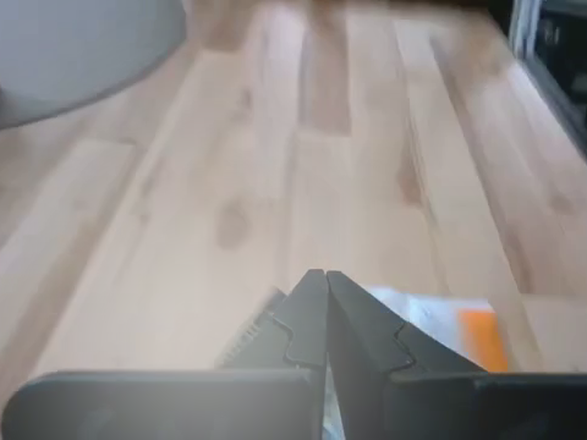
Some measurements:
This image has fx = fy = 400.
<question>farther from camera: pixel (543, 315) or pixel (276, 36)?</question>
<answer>Pixel (276, 36).</answer>
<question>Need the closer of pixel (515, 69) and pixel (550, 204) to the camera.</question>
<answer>Pixel (550, 204).</answer>
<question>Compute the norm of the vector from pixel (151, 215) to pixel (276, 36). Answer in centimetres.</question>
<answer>Approximately 25 cm.</answer>
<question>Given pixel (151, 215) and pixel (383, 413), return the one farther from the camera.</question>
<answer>Pixel (151, 215).</answer>
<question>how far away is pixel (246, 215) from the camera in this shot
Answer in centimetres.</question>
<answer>Approximately 22 cm.</answer>
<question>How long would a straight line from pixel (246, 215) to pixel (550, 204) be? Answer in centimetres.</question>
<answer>Approximately 20 cm.</answer>
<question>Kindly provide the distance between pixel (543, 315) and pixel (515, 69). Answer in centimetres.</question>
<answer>Approximately 30 cm.</answer>
